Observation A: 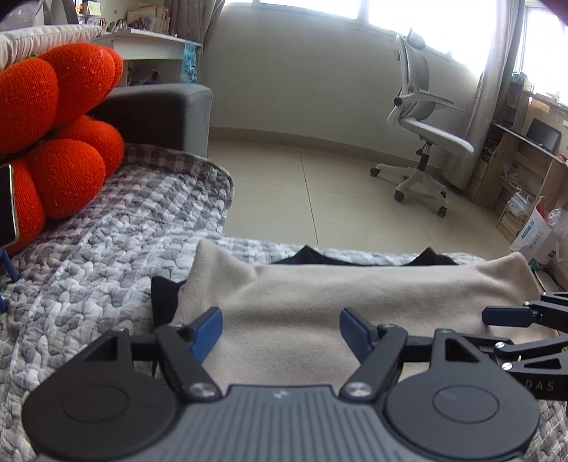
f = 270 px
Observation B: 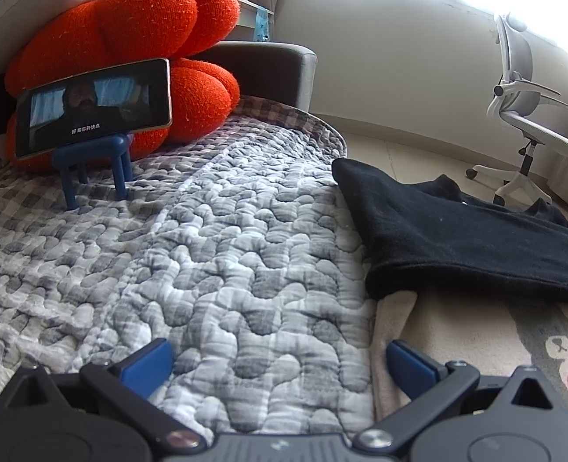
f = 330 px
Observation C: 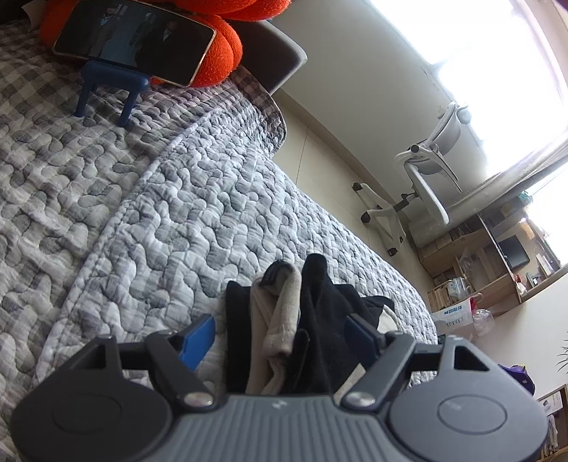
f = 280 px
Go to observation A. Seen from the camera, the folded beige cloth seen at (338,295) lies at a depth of 18.8 cm.
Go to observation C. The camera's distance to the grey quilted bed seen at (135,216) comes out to 19.2 cm.
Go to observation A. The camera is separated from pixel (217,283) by 17.3 cm.
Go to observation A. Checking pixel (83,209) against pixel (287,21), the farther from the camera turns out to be pixel (287,21).
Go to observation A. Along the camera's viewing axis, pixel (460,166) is 171.5 cm out.
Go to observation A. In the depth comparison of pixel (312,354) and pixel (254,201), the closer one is pixel (312,354).
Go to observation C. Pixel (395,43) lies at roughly 158.2 cm from the camera.
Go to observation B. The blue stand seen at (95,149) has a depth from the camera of 24.3 cm.
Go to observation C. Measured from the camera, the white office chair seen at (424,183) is 159.3 cm away.
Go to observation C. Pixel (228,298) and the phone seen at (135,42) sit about 26.3 cm from each other.
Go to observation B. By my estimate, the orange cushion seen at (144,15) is 27.7 cm from the camera.
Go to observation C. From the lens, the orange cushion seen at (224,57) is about 35.0 cm away.
